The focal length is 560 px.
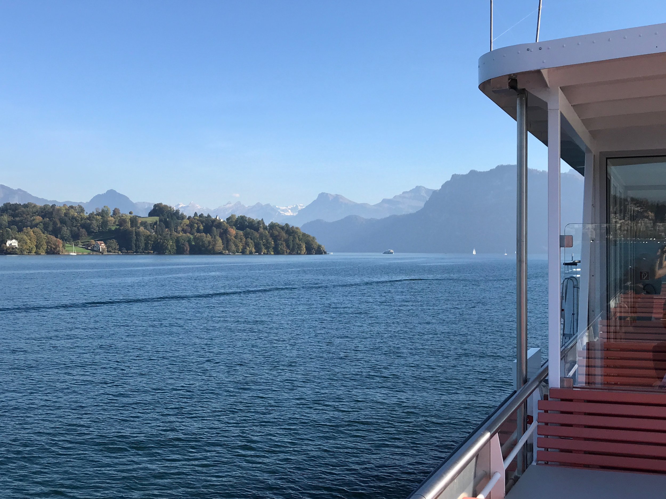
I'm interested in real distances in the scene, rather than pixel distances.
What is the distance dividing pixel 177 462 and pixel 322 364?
11.3 m

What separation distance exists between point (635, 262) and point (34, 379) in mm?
25258

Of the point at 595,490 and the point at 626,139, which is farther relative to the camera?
the point at 626,139

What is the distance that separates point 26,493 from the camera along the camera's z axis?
14.2 m

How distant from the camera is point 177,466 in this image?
15055 millimetres

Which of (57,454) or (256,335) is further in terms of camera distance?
(256,335)

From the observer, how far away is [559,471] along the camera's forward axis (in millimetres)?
3521

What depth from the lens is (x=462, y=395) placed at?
67.5ft

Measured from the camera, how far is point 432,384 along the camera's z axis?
22219 millimetres

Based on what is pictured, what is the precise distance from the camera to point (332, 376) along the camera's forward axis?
77.8 ft

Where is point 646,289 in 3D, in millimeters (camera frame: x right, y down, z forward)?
(2210, 282, 3947)

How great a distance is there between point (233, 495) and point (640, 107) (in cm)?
1255

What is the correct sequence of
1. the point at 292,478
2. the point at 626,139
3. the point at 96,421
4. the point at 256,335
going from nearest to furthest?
the point at 626,139
the point at 292,478
the point at 96,421
the point at 256,335

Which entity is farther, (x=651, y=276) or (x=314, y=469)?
(x=314, y=469)

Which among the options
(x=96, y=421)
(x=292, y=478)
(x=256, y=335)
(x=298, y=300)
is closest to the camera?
(x=292, y=478)

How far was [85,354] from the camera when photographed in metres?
29.2

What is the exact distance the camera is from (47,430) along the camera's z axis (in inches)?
702

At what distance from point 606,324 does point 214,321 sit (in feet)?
127

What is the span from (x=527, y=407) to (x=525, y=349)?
406mm

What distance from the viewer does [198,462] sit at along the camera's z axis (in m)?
15.2

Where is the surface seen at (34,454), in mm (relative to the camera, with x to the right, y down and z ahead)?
(-8597, 5910, 16094)

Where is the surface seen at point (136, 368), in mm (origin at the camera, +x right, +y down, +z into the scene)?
(-9168, 5574, 26062)

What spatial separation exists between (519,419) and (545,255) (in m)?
1.17
